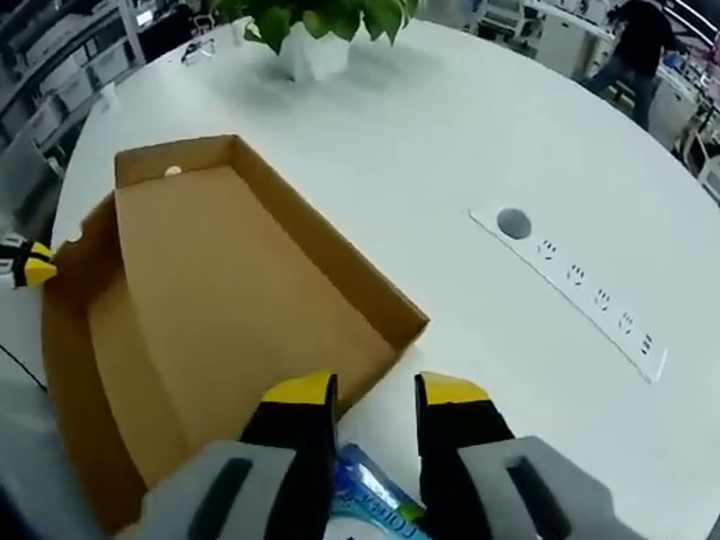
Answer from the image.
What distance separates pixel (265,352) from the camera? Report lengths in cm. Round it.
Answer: 17 cm
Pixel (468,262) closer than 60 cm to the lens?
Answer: Yes
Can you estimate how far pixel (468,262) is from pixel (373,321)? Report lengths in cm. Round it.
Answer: 11 cm
